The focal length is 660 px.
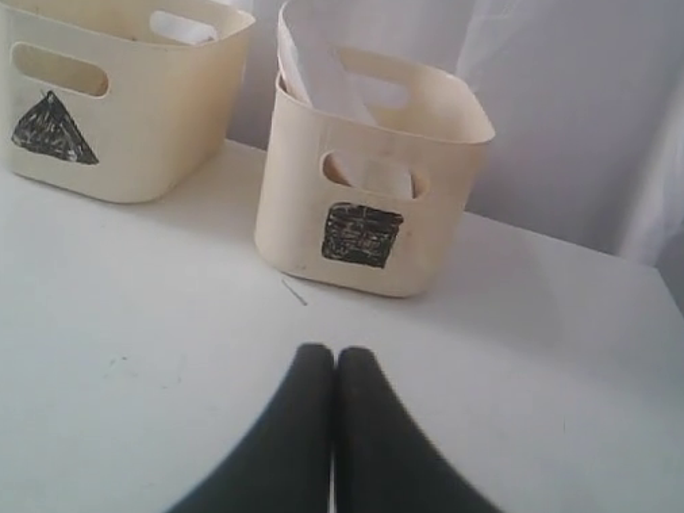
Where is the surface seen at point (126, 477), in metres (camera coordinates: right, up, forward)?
(-0.110, -0.112, 0.350)

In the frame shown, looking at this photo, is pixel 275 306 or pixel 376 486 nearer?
pixel 376 486

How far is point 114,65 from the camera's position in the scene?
0.50 m

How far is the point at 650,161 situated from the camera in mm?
766

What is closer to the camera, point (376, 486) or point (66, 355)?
point (376, 486)

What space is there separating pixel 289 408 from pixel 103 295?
16.34 inches

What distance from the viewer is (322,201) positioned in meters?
0.50

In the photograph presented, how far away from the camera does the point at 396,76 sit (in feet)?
2.29

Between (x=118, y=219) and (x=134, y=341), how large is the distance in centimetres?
16.5

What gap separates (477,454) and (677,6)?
20.94 inches

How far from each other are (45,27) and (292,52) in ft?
0.63

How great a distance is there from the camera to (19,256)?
49.4cm

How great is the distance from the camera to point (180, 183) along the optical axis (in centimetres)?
65.8

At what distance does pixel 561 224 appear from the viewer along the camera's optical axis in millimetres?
818

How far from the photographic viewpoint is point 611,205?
801 mm

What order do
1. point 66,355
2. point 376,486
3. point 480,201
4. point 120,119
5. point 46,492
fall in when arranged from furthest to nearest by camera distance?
point 480,201 > point 120,119 > point 66,355 > point 46,492 > point 376,486

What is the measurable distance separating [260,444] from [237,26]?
2.247 ft

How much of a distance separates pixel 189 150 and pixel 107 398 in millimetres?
307

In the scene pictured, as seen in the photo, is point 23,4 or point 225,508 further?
point 23,4

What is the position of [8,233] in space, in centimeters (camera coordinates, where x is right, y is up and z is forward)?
(-25.6, 1.8, 51.5)

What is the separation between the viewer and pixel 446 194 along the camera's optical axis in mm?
499

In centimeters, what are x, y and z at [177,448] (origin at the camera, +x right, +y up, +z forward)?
(-9.0, -10.4, 37.3)

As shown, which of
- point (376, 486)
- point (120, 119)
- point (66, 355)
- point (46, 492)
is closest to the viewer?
point (376, 486)
